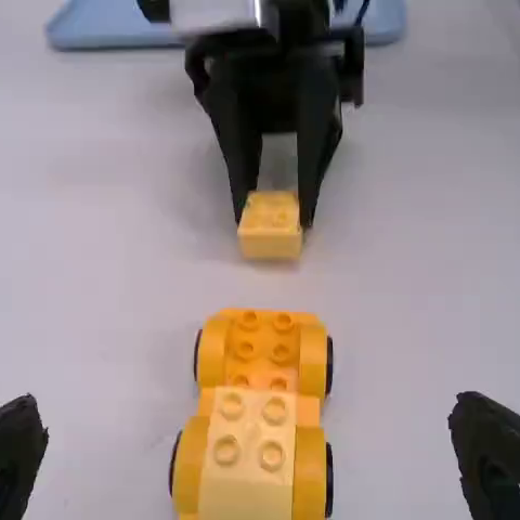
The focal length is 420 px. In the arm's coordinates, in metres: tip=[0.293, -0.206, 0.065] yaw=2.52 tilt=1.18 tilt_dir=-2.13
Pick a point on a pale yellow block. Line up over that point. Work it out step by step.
Pale yellow block: at (248, 449)
Going straight down, the gripper lands at: (272, 487)
Error right in the image ≈ -0.008 m
Error up in the image ≈ 0.013 m
Image right, in the arm's axes = (cos(yaw), sin(yaw)) = (cos(2.52), sin(2.52)) = (-0.813, 0.582)
Image up, in the arm's axes = (-sin(yaw), cos(yaw)) = (-0.582, -0.813)
Move = error right × image right + error up × image up = -0.008 × (-0.813, 0.582) + 0.013 × (-0.582, -0.813) = (-0.001, -0.015) m
Goal = tip + move = (0.293, -0.206) + (-0.001, -0.015) = (0.292, -0.221) m
Distance to move = √((-0.001)² + (-0.015)²) = 0.015 m
Already lined up (within 0.02 m)? 0.015 < 0.02, so yes
